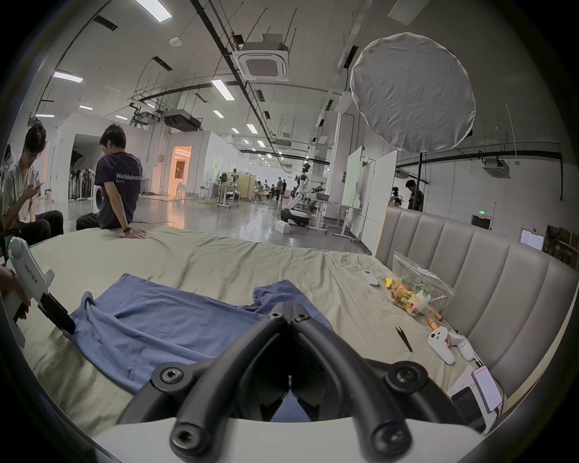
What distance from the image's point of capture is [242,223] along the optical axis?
3649mm

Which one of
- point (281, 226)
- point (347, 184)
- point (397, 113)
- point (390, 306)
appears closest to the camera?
point (390, 306)

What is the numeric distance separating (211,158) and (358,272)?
24.475ft

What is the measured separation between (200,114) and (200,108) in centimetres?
29.1

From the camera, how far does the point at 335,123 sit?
5.862 m

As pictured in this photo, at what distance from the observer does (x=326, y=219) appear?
17.895 feet

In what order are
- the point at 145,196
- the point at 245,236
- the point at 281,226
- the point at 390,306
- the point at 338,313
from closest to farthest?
the point at 338,313, the point at 390,306, the point at 245,236, the point at 281,226, the point at 145,196

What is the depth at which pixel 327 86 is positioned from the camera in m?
4.415

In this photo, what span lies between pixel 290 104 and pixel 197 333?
25.409ft

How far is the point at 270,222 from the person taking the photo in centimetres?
410.1

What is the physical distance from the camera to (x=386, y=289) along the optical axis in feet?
2.038

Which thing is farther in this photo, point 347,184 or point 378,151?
point 378,151

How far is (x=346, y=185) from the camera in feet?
14.104

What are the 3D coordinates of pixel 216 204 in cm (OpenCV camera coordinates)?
(-251.1, -91.3, 544.2)

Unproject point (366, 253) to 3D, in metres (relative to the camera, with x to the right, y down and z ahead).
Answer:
(1.346, 0.380, 2.784)

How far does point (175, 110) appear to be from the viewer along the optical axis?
14.589ft

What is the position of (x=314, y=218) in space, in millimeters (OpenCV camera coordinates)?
(744, -396, 5070)

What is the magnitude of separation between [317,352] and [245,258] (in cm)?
72.4

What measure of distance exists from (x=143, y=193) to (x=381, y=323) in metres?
8.221

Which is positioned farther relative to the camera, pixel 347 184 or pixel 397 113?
pixel 347 184

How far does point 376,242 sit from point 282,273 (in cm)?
70.9

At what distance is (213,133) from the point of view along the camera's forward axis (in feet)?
20.054

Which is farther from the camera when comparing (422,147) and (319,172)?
(319,172)
